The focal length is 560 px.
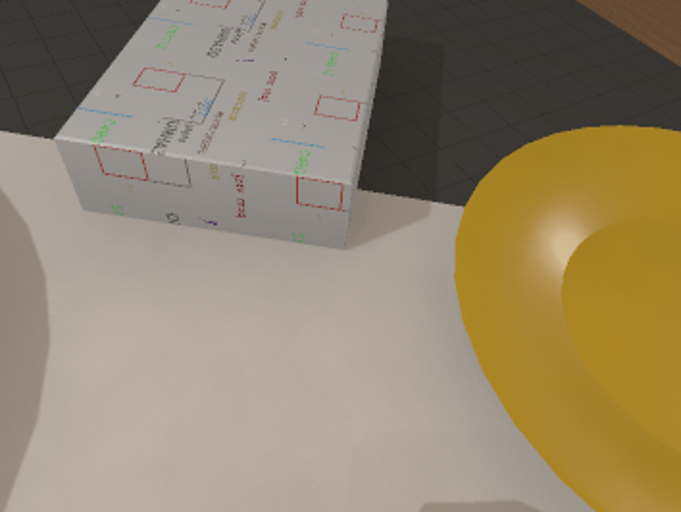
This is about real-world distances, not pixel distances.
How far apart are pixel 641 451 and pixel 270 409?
0.10 metres

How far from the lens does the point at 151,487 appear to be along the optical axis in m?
0.14

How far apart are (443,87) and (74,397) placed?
0.21 metres

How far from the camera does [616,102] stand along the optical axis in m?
0.27

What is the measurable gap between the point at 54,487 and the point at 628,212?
20.7 cm

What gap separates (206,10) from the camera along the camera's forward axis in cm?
23.2

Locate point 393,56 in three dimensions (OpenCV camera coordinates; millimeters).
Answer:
(27, -101, 286)

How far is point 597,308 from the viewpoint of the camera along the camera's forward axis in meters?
0.18

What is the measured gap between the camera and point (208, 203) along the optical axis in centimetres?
18.6

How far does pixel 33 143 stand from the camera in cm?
22.0

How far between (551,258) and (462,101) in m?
0.11

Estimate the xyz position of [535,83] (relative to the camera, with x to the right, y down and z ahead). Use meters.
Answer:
(0.099, -0.087, 0.280)

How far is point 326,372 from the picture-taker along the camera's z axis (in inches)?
6.40

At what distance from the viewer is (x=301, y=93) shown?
0.20 metres
